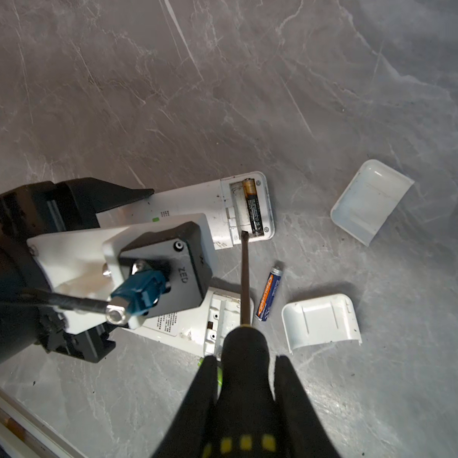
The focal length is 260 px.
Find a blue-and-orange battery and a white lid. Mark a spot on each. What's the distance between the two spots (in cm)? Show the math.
Blue-and-orange battery: pixel (276, 274), depth ≈ 21.2 cm
White lid: pixel (319, 320), depth ≈ 20.5 cm
Offset across the image ≈ 4.8 cm
Depth offset = 21.2 - 20.5 = 0.7 cm
Total distance = sqrt(offset across the image^2 + depth offset^2) = sqrt(4.8^2 + 0.7^2) = 4.9 cm
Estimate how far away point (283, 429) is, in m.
0.066
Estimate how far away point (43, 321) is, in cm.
13.6
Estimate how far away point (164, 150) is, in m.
0.265
